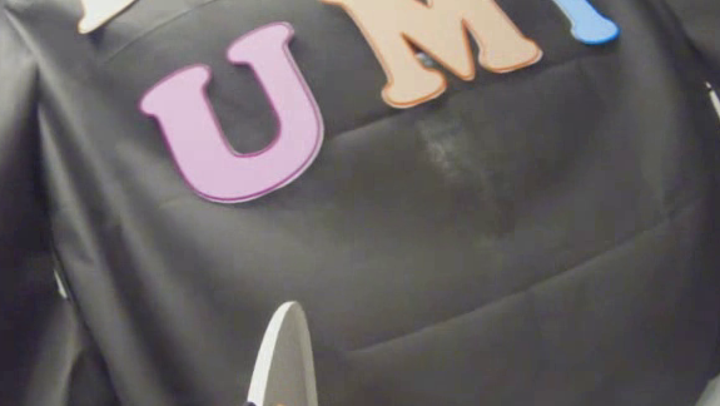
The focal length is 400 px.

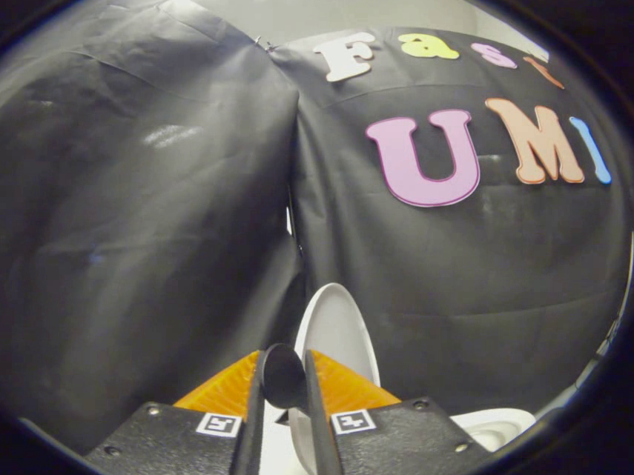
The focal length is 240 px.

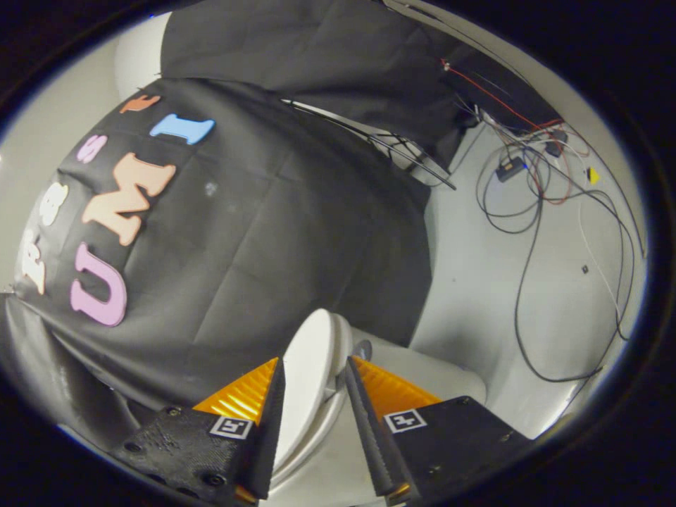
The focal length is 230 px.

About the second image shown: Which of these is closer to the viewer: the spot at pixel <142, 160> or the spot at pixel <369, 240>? the spot at pixel <142, 160>
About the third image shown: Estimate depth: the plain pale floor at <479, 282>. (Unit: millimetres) 406 mm
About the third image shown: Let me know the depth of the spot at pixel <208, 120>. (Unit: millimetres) 617 mm
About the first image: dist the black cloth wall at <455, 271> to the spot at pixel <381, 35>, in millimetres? 448 mm
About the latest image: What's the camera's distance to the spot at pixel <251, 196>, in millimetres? 606 mm
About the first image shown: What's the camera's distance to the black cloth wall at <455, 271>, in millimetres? 564 mm
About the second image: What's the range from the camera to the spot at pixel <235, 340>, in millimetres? 360 mm
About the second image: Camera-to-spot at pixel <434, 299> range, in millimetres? 485 mm
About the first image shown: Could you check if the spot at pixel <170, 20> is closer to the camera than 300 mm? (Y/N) N
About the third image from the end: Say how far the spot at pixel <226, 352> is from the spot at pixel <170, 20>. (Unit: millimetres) 711 mm
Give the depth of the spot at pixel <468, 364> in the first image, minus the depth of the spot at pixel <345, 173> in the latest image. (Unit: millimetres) -152 mm
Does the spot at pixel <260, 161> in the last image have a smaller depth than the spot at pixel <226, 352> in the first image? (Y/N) N
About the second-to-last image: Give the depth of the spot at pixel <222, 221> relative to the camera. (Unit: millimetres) 402 mm
